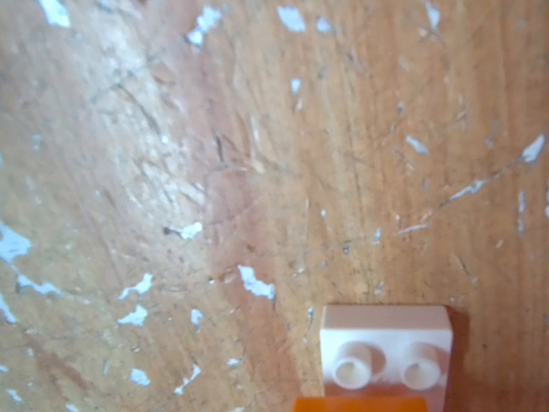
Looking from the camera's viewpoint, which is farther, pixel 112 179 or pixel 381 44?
pixel 112 179

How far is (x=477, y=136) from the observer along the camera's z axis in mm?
72

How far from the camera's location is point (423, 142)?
76 mm

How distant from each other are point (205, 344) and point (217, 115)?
6.1 cm

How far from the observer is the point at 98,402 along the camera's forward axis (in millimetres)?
130

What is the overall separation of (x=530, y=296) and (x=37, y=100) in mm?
121

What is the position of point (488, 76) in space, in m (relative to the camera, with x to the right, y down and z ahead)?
(0.043, -0.024, 0.068)

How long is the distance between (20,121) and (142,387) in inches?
2.94

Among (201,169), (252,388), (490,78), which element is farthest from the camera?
(252,388)

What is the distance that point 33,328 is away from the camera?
0.122 meters

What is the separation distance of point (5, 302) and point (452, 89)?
12.6 centimetres

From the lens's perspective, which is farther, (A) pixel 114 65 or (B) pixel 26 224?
(B) pixel 26 224

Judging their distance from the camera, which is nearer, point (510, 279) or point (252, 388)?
point (510, 279)

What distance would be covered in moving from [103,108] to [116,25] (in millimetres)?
16

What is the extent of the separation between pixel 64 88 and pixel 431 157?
0.078 metres

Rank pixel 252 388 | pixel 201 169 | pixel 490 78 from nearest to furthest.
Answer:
pixel 490 78
pixel 201 169
pixel 252 388

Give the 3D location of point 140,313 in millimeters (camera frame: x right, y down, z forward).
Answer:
(-35, 28, 111)

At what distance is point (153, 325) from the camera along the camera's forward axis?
0.112 metres

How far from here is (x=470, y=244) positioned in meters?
0.081

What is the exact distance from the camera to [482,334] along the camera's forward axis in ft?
0.294

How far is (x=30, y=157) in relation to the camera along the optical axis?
0.099m

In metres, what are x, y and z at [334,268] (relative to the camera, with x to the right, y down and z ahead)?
(0.016, 0.015, 0.092)

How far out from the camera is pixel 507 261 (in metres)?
0.081
